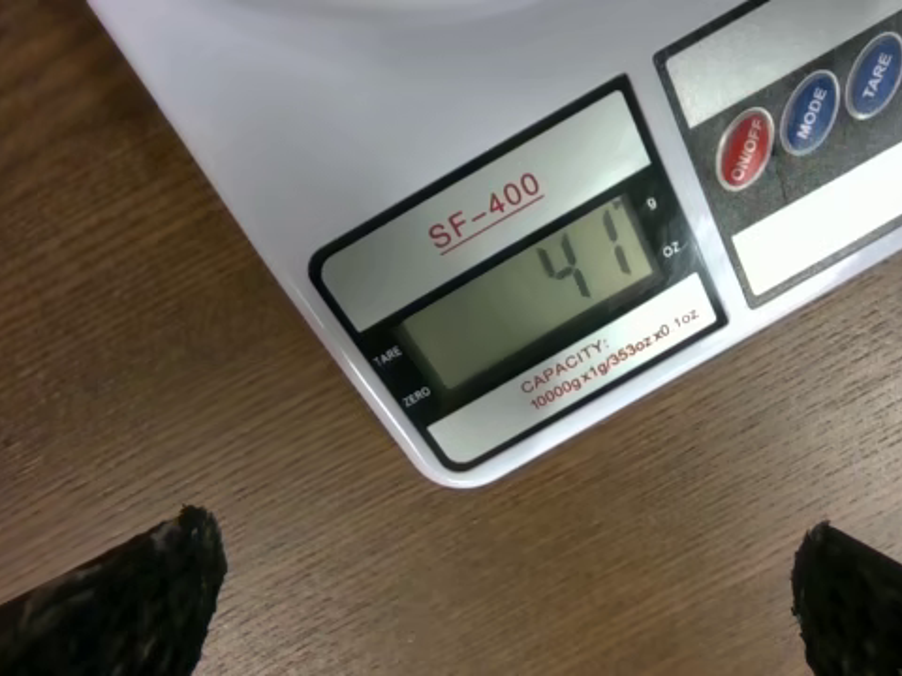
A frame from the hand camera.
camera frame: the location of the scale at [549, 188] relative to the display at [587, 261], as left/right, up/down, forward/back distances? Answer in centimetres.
left by 0.8 / up by 1.3 / back by 0.7
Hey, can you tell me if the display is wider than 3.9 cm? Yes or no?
no
